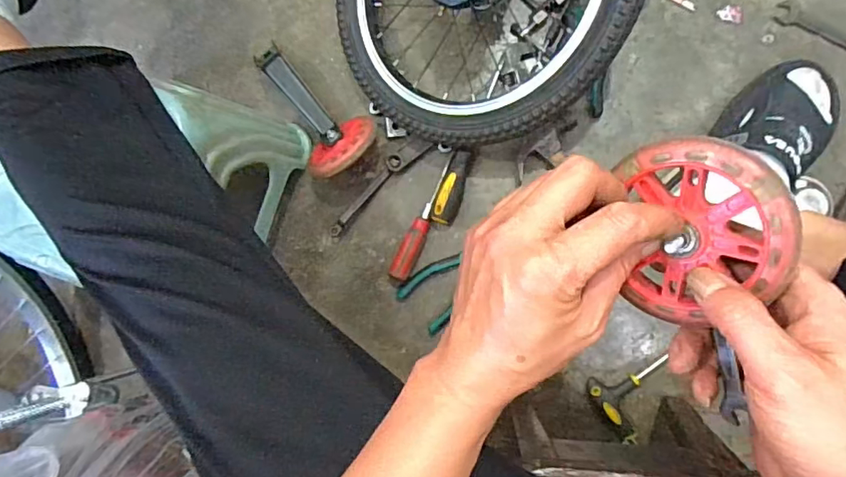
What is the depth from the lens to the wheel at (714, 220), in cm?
28.7
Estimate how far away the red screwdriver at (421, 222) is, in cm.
70.2
